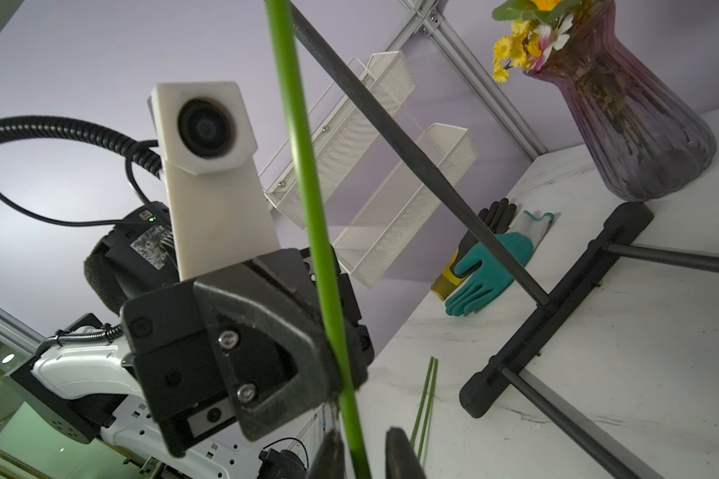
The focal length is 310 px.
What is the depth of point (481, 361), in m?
0.441
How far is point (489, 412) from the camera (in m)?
0.378
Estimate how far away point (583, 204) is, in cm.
47.9
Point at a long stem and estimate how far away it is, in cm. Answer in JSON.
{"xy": [294, 100], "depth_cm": 6.3}
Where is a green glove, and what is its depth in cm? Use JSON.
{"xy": [490, 280], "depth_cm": 52.0}
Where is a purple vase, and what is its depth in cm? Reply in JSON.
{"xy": [650, 141], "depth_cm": 35.2}
